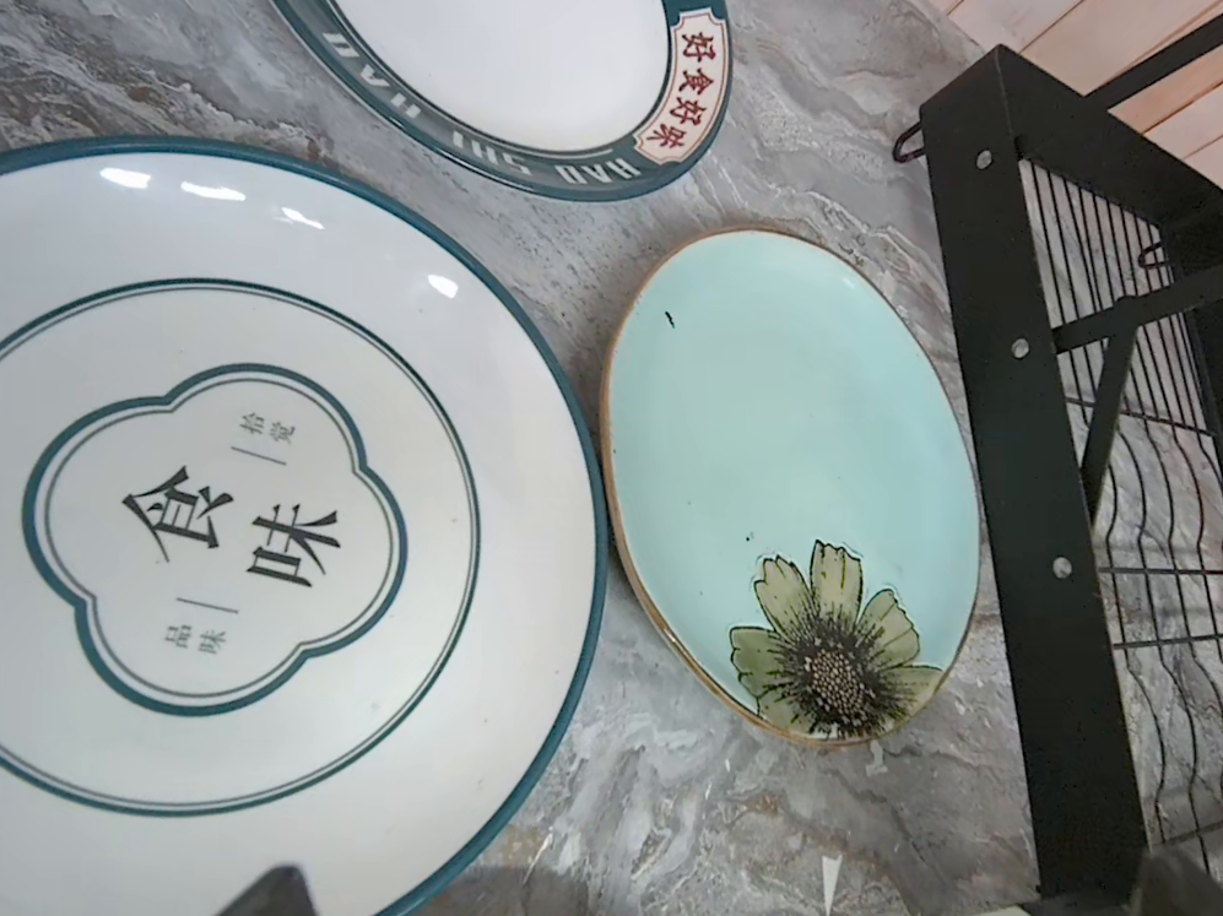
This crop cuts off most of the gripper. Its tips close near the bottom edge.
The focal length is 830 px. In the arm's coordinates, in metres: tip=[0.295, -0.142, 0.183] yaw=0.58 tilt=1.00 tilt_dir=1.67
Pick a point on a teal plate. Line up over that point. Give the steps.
Teal plate: at (785, 455)
Spot straight below the gripper: (356, 848)
Offset right in the image ≈ 0.153 m
Offset up in the image ≈ 0.134 m
Image right, in the arm's axes = (cos(yaw), sin(yaw)) = (cos(0.58), sin(0.58)) = (0.836, 0.548)
Image up, in the arm's axes = (-sin(yaw), cos(yaw)) = (-0.548, 0.836)
Move = offset right × image right + offset up × image up = 0.153 × (0.836, 0.548) + 0.134 × (-0.548, 0.836) = (0.054, 0.196) m
Goal = tip + move = (0.295, -0.142) + (0.054, 0.196) = (0.349, 0.054) m
Distance to move = √(0.054² + 0.196²) = 0.203 m
Lined up before the move (within 0.02 m)? 0.203 ≥ 0.02, so no
